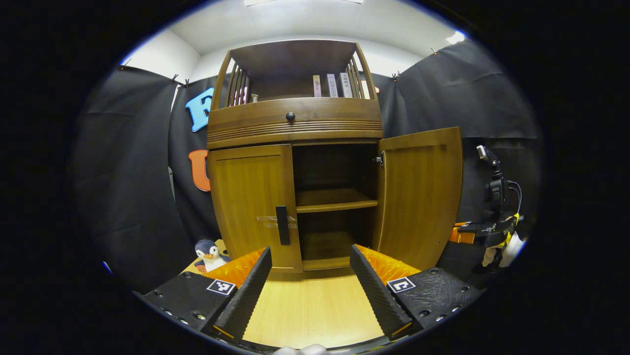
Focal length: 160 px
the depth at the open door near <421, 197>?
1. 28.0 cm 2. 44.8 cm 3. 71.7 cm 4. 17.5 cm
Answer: 1
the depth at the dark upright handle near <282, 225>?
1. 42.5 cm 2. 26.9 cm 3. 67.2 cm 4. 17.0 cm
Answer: 1
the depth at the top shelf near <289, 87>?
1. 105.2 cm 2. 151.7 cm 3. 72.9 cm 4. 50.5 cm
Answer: 3
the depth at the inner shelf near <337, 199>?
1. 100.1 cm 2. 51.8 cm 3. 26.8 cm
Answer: 2
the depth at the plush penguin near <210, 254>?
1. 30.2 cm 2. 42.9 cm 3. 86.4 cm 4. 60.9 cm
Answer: 2
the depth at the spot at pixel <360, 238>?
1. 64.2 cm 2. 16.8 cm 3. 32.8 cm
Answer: 1
